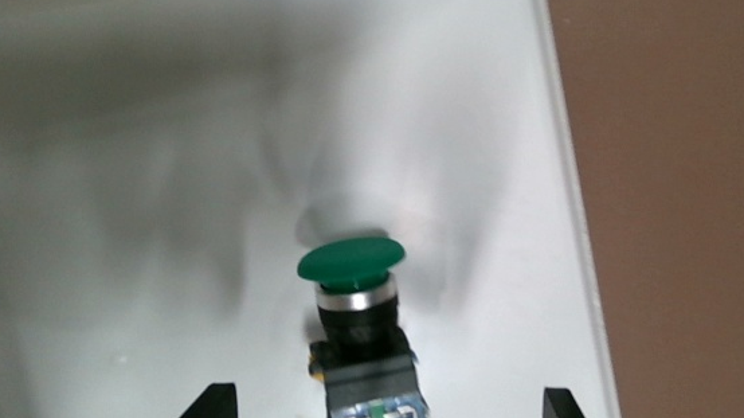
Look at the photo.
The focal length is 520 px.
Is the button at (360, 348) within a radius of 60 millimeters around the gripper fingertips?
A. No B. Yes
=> B
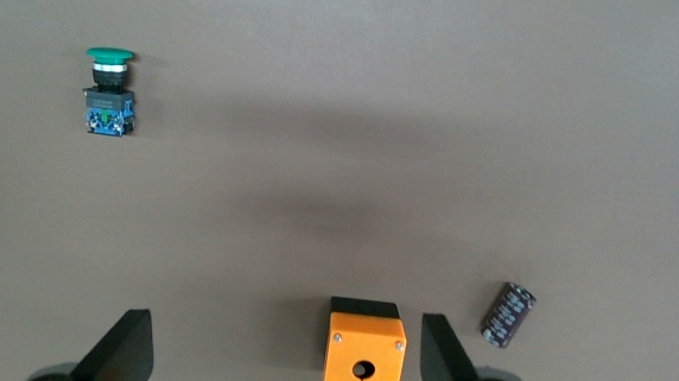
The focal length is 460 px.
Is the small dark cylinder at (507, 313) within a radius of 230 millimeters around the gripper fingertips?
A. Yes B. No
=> B
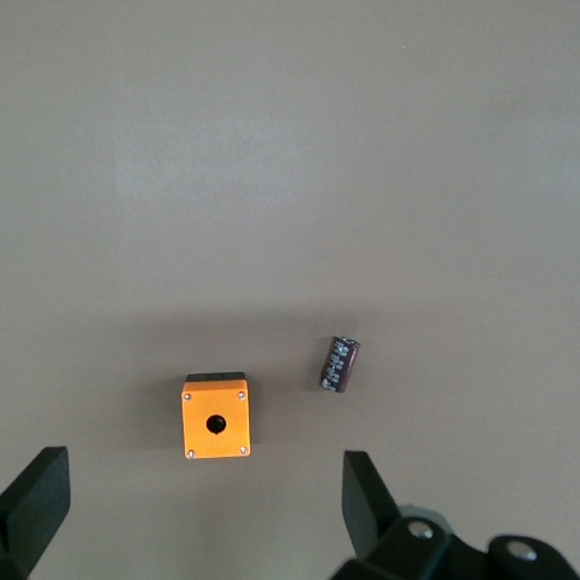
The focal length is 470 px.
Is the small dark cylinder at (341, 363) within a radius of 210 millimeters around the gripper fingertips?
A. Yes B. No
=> B
